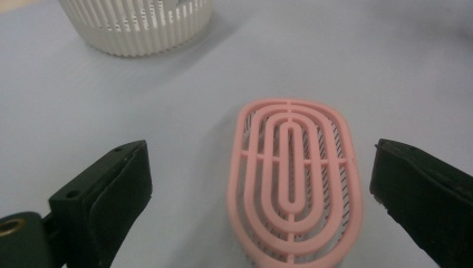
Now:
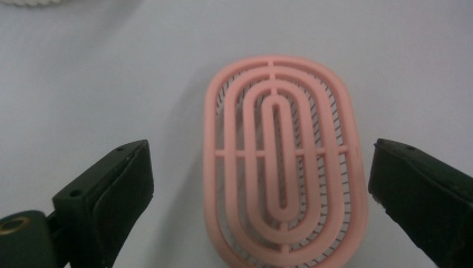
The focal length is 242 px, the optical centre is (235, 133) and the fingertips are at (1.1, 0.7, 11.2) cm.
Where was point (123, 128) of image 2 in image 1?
[166, 142]
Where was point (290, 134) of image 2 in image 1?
[300, 147]
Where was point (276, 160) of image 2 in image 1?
[288, 166]
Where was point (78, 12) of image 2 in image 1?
[153, 63]
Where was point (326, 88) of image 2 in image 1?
[329, 120]
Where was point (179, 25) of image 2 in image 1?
[222, 77]
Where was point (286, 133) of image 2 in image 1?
[297, 146]
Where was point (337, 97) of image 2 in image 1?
[338, 126]
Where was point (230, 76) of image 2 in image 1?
[257, 107]
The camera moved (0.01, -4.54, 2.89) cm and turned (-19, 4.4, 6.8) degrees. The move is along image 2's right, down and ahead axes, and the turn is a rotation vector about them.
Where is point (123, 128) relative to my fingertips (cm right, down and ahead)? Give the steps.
Same point in image 1: (166, 142)
Lens distortion: small
With the camera's turn undone = (166, 142) rotated by (19, -4.4, -6.8) degrees = (139, 69)
Parallax in y = 69 − 128 = -59 px
Pixels from centre = 69 − 133 = -64 px
Depth = (focal length × move down − pixels from centre × move ahead) / parallax = (242 × (-4.54) − (-64) × 2.89) / (-59) = (-1098.68 − (-184.96)) / (-59) = -913.72 / (-59) = 15.5 cm
Right of the camera = (x − centre x) × depth / focal length = (123 − 235) × 15.5 / 242 = -7.2 cm
Down from the camera = (y − centre y) × depth / focal length = (128 − 133) × 15.5 / 242 = -0.3 cm
Offset = (right, down, depth) − fingertips = (-7.2, -0.3, 15.5) − (1.1, 0.7, 11.2) = (-8.3, -1.0, 4.3) cm
Would closing now pinch that exact spot? no
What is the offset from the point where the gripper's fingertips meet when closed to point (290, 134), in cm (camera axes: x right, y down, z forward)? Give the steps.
Same point in image 1: (300, 147)
Lens distortion: small
With the camera's turn undone = (300, 147) rotated by (19, -4.4, -6.8) degrees = (279, 59)
Parallax in y = 59 − 134 = -75 px
Pixels from centre = 59 − 133 = -74 px
Depth = (focal length × move down − pixels from centre × move ahead) / parallax = (242 × (-4.54) − (-74) × 2.89) / (-75) = (-1098.68 − (-213.86)) / (-75) = -884.82 / (-75) = 11.8 cm
Right of the camera = (x − centre x) × depth / focal length = (290 − 235) × 11.8 / 242 = 2.7 cm
Down from the camera = (y − centre y) × depth / focal length = (134 − 133) × 11.8 / 242 = 0.0 cm
Offset = (right, down, depth) − fingertips = (2.7, 0.0, 11.8) − (1.1, 0.7, 11.2) = (1.6, -0.7, 0.6) cm
Would closing now pinch that exact spot? maybe
